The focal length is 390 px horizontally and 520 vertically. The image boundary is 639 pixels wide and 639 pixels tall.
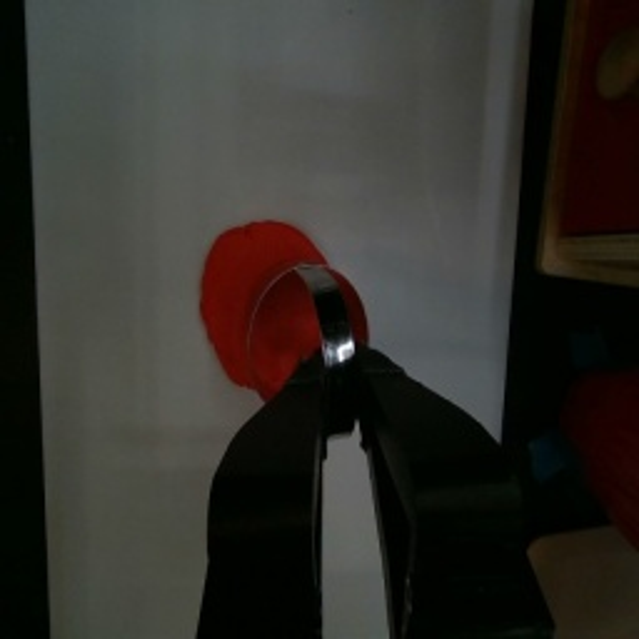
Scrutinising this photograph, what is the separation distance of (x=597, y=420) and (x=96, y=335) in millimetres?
296

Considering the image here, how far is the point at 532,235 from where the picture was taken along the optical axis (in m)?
0.247

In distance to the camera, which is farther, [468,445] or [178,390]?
[178,390]

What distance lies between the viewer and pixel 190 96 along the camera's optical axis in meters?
0.212

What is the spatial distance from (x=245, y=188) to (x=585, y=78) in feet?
0.679

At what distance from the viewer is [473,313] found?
0.247m

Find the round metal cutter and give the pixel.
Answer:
[320, 320]

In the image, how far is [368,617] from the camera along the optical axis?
0.258 metres

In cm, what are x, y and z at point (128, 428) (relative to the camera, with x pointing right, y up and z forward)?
(-11.1, -4.7, 22.6)

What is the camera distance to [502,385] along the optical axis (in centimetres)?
25.5

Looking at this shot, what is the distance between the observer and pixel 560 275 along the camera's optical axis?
0.252 metres

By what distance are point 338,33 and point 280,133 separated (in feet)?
0.175

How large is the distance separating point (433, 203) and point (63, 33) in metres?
0.213

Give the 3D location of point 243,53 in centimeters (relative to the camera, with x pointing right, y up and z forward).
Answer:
(-4.2, 11.0, 21.4)

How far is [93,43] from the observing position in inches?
8.00

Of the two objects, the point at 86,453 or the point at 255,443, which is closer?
the point at 255,443

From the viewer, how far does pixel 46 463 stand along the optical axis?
0.221 meters
